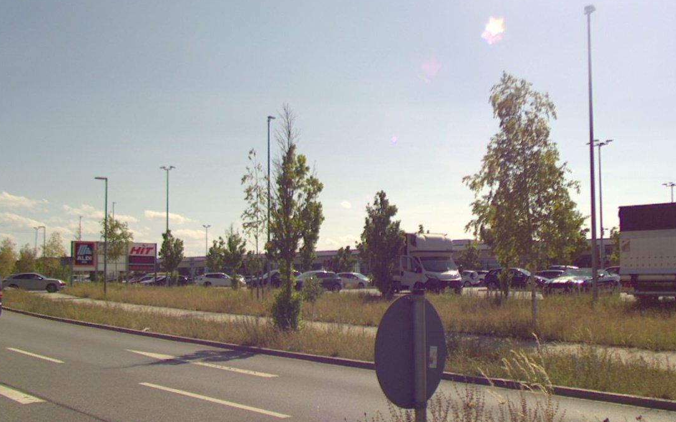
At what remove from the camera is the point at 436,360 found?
11804 millimetres

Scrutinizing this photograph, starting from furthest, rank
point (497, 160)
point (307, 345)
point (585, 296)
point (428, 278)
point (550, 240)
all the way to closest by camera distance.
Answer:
point (428, 278), point (585, 296), point (497, 160), point (550, 240), point (307, 345)

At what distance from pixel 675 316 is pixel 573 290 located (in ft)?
22.1

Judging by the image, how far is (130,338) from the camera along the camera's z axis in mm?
15977

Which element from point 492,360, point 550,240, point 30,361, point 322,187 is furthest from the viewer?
point 550,240

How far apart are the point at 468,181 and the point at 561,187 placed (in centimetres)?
265

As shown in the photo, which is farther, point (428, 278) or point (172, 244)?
point (172, 244)

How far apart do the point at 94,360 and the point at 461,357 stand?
6776 millimetres

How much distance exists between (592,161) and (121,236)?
31.2 m

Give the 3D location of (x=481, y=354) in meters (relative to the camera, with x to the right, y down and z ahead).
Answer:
(2.79, 2.71, 11.93)

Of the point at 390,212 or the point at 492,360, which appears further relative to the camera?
the point at 390,212

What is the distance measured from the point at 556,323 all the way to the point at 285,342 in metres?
7.99

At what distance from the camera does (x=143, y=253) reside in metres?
61.4

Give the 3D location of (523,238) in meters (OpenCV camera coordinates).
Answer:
(4.94, 0.71, 16.58)

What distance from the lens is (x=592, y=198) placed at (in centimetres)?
2250

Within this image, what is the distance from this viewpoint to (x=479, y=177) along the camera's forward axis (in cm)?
1852

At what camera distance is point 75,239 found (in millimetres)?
62751

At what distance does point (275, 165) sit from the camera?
14.7 metres

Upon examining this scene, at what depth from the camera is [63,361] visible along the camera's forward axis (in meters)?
11.0

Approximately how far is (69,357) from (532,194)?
11894 millimetres

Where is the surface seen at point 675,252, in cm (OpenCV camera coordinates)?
(1094, 130, 2017)

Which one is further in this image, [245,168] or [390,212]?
[390,212]

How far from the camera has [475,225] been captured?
18289 millimetres
